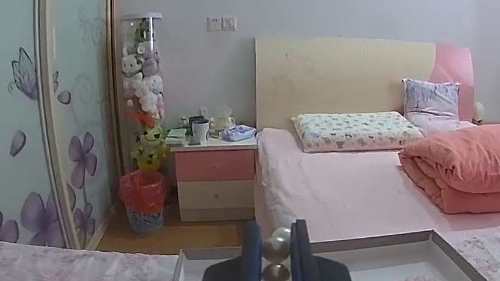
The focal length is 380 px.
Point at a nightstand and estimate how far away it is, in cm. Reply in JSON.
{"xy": [214, 174], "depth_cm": 199.7}
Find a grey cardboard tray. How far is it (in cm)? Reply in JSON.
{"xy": [376, 261], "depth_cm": 44.1}
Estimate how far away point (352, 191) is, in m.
1.422
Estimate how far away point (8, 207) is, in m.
1.037
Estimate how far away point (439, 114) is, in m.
2.179
